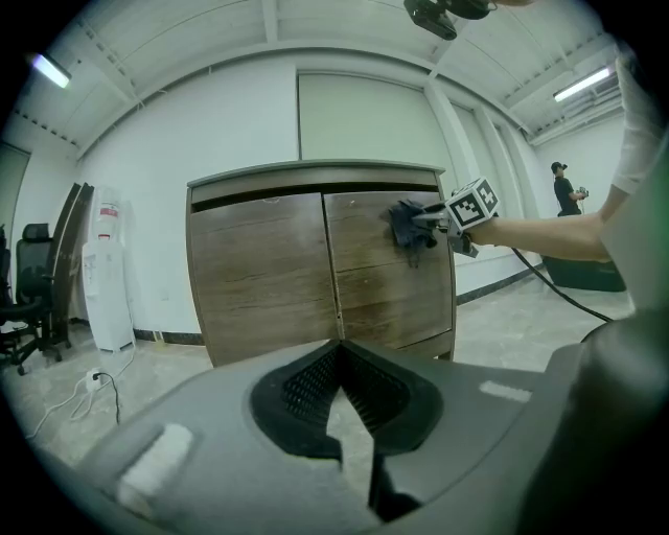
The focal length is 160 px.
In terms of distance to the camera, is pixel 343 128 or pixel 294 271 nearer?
pixel 294 271

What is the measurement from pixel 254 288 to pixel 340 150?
1231mm

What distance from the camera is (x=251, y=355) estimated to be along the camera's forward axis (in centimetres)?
35.5

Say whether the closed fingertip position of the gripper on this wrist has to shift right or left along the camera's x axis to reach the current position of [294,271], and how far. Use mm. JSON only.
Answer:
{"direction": "left", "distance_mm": 111}

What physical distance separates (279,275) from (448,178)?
1749 mm

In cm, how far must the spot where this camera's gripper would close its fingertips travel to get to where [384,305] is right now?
31.8

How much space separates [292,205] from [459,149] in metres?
1.857

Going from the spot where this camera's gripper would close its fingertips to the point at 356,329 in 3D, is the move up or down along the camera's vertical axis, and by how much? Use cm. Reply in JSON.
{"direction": "down", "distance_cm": 11.5}

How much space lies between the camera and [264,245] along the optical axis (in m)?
0.358

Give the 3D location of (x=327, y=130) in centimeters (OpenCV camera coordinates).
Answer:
(-7.9, -112.1, 106.6)

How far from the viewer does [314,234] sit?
37.6cm

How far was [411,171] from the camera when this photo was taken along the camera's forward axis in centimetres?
40.9

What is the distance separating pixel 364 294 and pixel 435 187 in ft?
1.330

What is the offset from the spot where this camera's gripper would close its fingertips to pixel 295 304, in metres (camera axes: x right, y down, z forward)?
(-0.110, 0.043, 0.262)

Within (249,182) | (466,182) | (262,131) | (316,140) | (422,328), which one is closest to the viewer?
(249,182)

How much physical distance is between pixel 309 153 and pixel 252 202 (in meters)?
0.999

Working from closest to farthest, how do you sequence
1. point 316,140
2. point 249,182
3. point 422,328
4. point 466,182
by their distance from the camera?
point 249,182
point 422,328
point 316,140
point 466,182

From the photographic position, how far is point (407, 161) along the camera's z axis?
1167 millimetres

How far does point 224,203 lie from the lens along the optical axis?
13.48 inches

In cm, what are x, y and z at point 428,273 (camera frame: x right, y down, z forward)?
(26.3, 2.3, 41.9)

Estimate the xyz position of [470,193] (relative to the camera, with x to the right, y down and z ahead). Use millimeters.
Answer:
(237, -127, 215)

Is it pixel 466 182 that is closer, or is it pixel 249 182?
pixel 249 182

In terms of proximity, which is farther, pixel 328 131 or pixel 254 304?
pixel 328 131

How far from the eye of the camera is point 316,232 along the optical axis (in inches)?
14.84

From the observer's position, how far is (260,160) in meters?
0.857

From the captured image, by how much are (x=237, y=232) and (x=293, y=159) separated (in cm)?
81.4

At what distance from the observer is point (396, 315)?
40.6 cm
